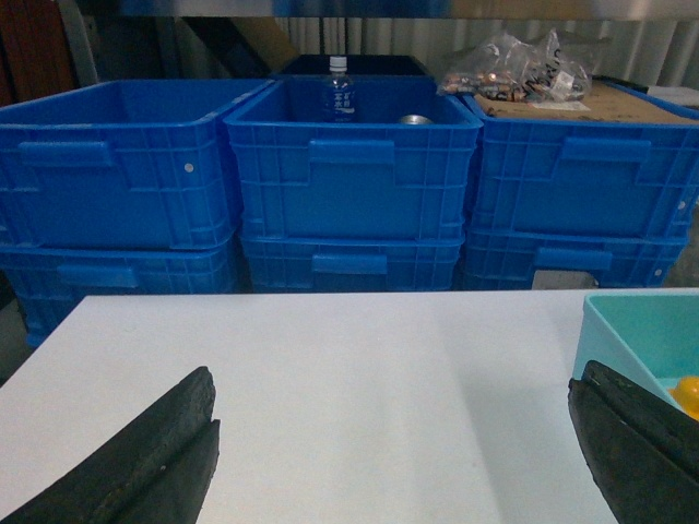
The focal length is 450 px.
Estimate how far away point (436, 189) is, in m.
0.57
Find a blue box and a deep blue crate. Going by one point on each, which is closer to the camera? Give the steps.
Blue box: pixel (292, 264), depth ≈ 63.2 cm
Deep blue crate: pixel (375, 177), depth ≈ 56.2 cm
Compare the depths: 56.2 < 63.2
Closer to the camera: deep blue crate
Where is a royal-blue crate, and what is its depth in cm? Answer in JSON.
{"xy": [115, 164], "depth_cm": 51.0}
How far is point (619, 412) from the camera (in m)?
0.09
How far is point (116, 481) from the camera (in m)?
0.07
